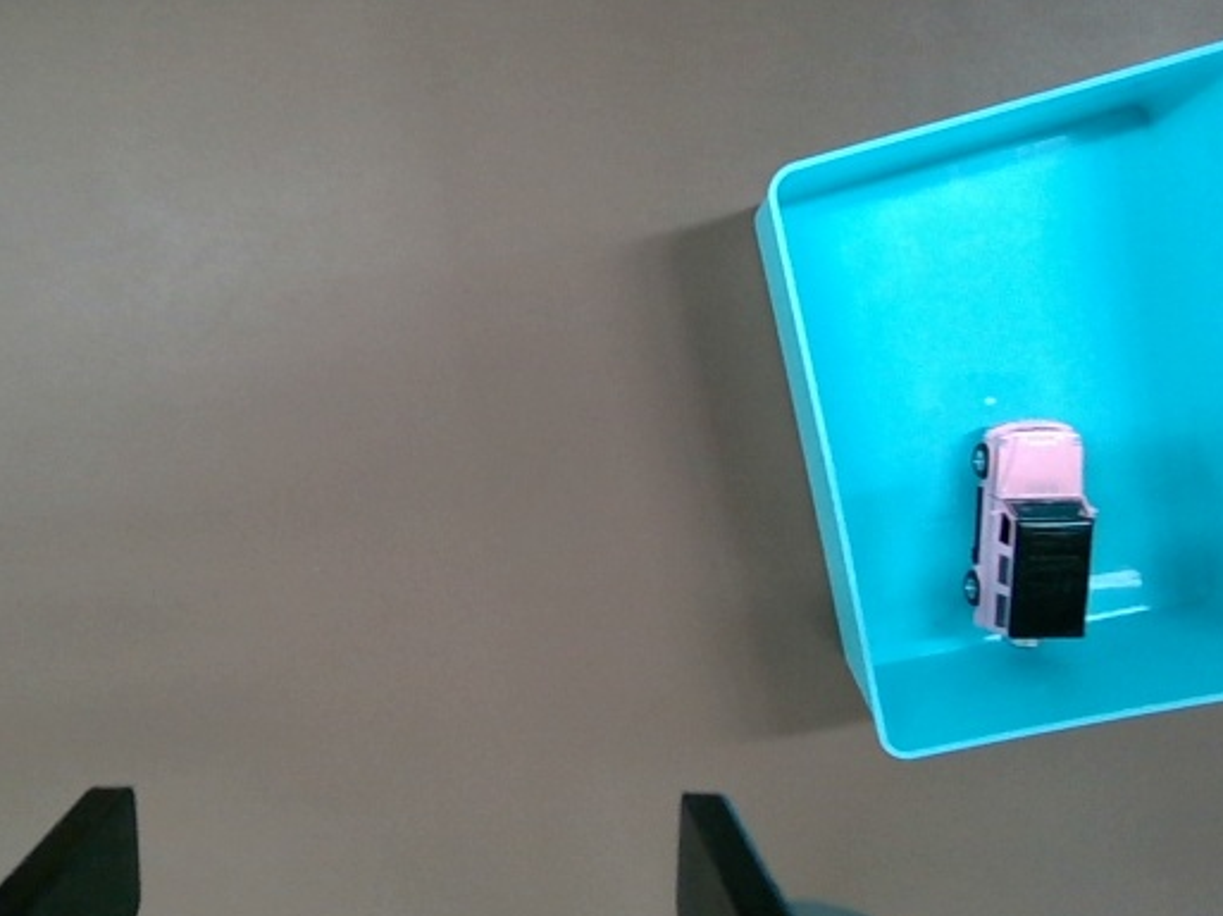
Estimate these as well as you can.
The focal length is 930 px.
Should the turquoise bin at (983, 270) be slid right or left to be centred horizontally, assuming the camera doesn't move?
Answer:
left
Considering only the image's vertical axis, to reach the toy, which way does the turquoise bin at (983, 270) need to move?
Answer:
down
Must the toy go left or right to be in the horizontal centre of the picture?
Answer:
left
